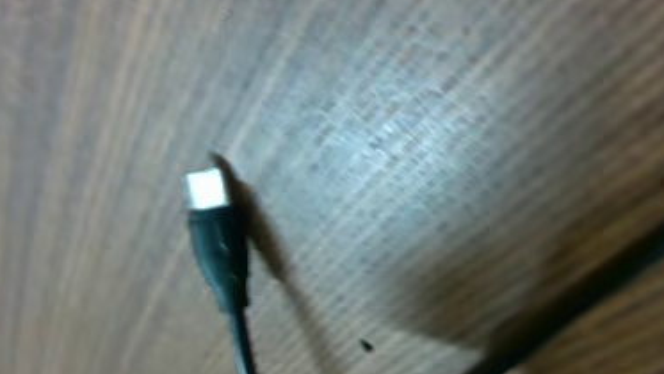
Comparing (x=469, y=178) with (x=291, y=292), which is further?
(x=291, y=292)

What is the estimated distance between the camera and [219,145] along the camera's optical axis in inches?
4.59

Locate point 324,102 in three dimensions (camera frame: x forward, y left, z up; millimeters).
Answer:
(97, 1, 14)

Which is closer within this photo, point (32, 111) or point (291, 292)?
point (291, 292)

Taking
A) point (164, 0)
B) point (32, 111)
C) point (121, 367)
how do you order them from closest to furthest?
1. point (164, 0)
2. point (32, 111)
3. point (121, 367)

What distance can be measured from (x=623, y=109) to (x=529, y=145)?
0.043ft

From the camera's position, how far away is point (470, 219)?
0.09m

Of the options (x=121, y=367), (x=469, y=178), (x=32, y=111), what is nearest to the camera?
(x=469, y=178)

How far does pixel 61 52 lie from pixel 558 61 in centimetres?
11.0

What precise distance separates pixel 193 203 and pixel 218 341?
0.144 ft

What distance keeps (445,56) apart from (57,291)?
162mm

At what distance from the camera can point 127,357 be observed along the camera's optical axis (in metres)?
0.18

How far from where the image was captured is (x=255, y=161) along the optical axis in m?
0.11

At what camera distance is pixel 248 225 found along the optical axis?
0.12 m

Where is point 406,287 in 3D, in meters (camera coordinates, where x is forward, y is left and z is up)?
(0.103, -0.014, -0.018)

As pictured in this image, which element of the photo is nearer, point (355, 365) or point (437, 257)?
point (437, 257)

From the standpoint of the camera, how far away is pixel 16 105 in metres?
0.16

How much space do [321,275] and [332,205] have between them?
1.7 centimetres

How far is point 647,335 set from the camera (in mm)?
79

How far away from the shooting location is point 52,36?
134mm

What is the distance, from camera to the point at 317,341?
0.408 feet

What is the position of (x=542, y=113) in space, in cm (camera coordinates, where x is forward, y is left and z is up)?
(7.6, -2.8, 1.0)
